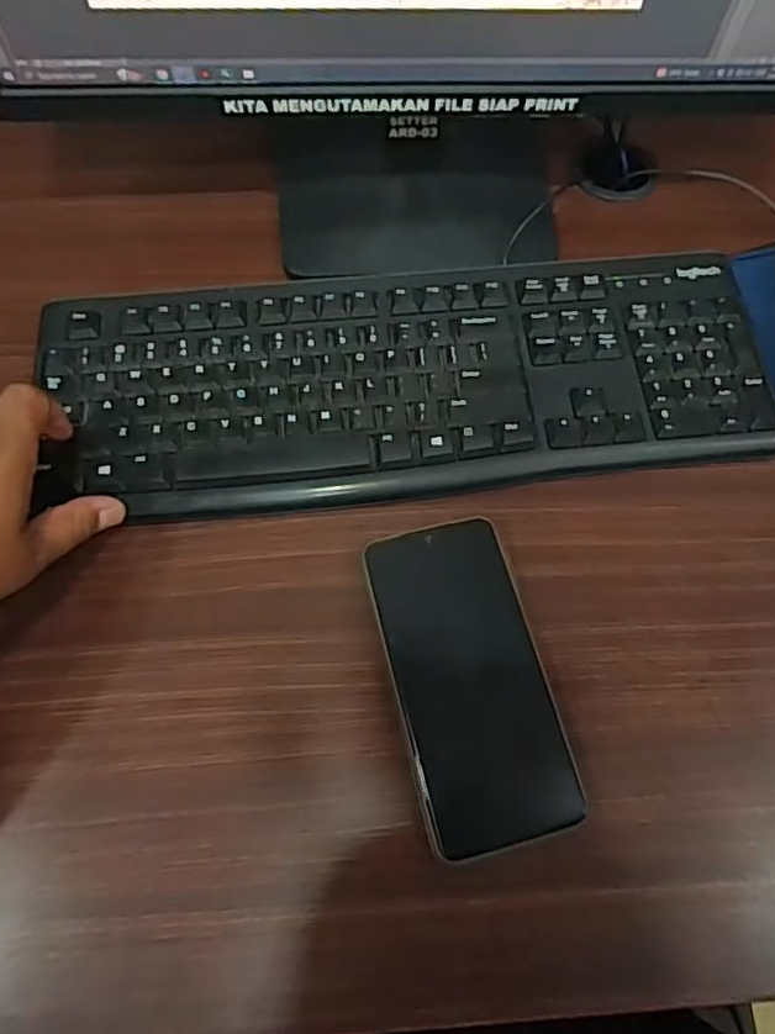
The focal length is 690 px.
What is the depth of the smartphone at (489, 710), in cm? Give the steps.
Edges: (434, 526), (515, 846)
Real span parallel to the image plane ≈ 16.9 cm
Span in pixels = √((515 − 434)² + (846 − 526)²) = 330 px
Depth = focal length × real span ÷ span in pixels = 690 × 16.9 ÷ 330 = 35.3 cm
